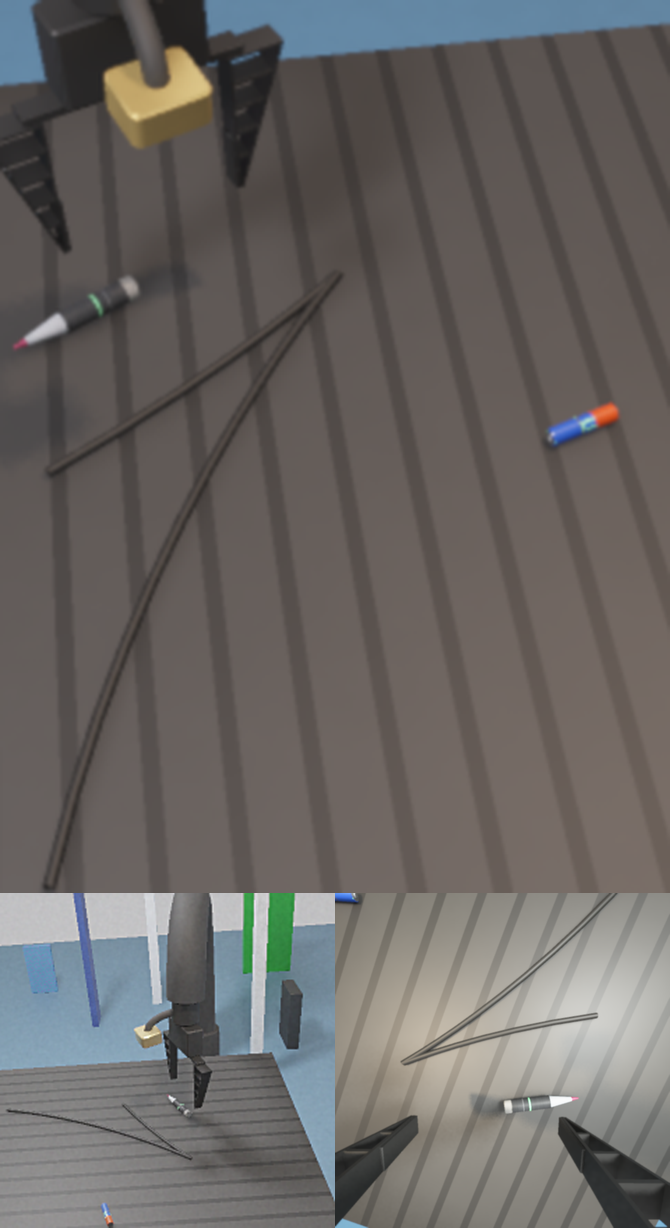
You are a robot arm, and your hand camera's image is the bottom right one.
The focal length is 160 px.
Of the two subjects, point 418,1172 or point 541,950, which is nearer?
point 541,950

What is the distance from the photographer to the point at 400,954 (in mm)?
185

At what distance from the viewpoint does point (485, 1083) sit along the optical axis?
0.651ft

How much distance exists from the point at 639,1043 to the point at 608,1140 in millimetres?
125

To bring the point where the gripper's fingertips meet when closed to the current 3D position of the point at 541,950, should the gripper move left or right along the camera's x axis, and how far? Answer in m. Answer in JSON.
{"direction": "right", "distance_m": 0.055}

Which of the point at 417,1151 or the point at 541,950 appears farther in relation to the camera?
the point at 417,1151

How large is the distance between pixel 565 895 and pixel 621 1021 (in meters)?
0.152

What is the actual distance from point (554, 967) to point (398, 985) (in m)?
0.180

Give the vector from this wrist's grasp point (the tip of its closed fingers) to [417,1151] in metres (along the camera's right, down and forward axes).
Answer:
(-0.096, 0.064, 0.079)

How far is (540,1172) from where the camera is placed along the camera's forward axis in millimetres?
209

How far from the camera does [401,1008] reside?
0.190 m

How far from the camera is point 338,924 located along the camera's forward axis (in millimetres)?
182

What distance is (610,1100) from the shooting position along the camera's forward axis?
0.201 m

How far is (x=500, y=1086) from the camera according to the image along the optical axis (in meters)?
0.199

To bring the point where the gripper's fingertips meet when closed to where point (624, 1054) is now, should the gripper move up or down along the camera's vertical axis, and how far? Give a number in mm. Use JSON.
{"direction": "up", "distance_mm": 56}

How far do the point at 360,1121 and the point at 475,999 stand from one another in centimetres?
20.6

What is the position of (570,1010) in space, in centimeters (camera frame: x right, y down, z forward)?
(7.9, -5.8, 19.1)

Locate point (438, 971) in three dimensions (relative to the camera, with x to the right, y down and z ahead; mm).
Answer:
(-73, -102, 187)

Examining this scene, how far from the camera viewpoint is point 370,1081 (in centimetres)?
19.8

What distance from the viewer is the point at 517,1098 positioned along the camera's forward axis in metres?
0.193

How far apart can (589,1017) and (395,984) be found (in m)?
0.225

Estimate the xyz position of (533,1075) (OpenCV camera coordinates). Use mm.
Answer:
(37, 18, 198)

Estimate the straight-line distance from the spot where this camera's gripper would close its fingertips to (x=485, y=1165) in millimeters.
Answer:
117

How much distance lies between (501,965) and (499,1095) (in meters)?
0.152
